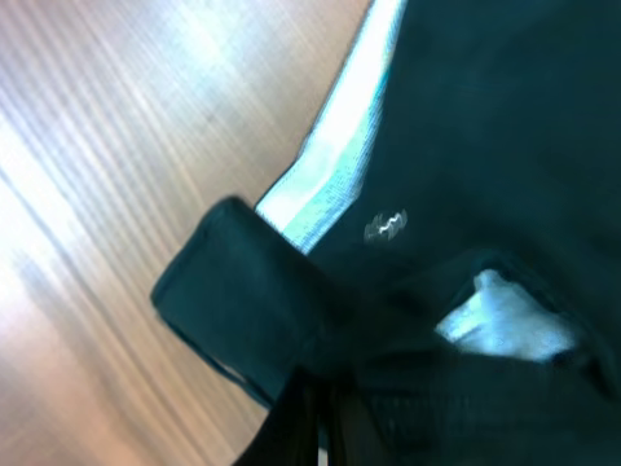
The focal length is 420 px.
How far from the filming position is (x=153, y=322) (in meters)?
0.235

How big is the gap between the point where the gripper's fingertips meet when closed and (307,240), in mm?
129

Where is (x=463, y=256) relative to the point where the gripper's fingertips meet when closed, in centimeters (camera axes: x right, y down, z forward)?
(8.0, -2.1, 12.8)

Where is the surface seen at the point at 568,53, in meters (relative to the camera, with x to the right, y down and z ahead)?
(0.140, -0.097, 0.220)

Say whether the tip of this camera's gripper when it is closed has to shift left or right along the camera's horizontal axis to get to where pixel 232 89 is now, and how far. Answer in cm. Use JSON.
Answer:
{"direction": "left", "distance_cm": 4.4}

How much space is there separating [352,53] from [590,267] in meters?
0.182

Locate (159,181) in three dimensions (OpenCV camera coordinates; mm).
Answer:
(-80, -27, 228)

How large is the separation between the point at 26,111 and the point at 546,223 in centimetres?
28.3

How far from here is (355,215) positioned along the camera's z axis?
0.731ft

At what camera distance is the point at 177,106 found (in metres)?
0.224

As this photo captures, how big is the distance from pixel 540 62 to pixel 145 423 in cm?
29.7

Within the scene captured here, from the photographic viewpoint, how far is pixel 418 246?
222mm

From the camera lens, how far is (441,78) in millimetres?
223

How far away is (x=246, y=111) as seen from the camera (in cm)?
22.8

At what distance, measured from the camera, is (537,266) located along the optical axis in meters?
0.231

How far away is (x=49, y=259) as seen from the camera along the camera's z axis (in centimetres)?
22.6

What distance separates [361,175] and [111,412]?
0.192 meters

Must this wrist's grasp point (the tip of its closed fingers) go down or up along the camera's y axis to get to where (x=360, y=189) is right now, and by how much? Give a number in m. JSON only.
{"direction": "up", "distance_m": 0.057}

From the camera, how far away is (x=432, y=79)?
22.3 centimetres

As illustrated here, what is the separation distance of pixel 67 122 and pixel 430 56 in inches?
7.58

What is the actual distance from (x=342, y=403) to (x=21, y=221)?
21.9 centimetres

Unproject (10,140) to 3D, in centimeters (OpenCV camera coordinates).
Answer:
(-15.2, -4.7, 21.8)
